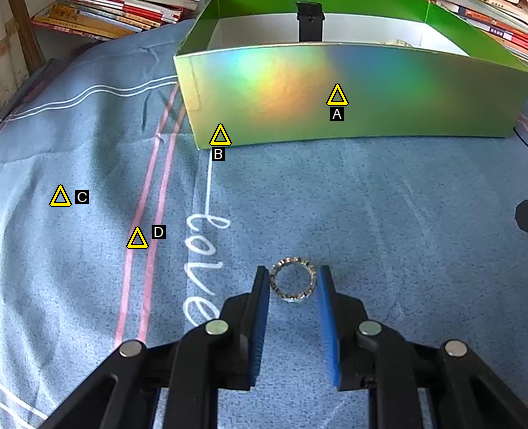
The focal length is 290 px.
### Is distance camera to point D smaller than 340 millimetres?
yes

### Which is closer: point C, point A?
point A

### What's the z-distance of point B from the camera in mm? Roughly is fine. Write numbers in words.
one hundred eighty-four millimetres

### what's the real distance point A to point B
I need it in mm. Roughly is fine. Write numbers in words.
eighty-one millimetres

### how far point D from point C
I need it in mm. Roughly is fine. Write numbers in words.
ninety-eight millimetres

